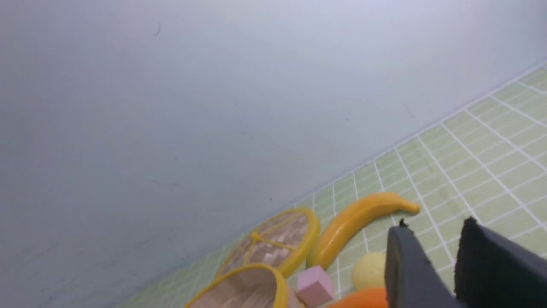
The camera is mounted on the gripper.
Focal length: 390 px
### Relative to pixel (3, 120), how far back does pixel (157, 260) sit? A rough figure will do.
roughly 14 centimetres

### Any idea how far pixel (339, 66) is from pixel (157, 260)? A rough figure will do.
roughly 62 centimetres

### dist pixel (200, 81) to pixel (8, 38)? A rough figure will do.
roughly 37 centimetres

### is the camera less than 30 centimetres away from pixel (8, 38)
(yes/no)
no

### Please report the distance between the lens and pixel (200, 81). A rough figure will do.
roughly 75 centimetres

### Distance of pixel (339, 66) from camera < 30 centimetres? (yes/no)
no

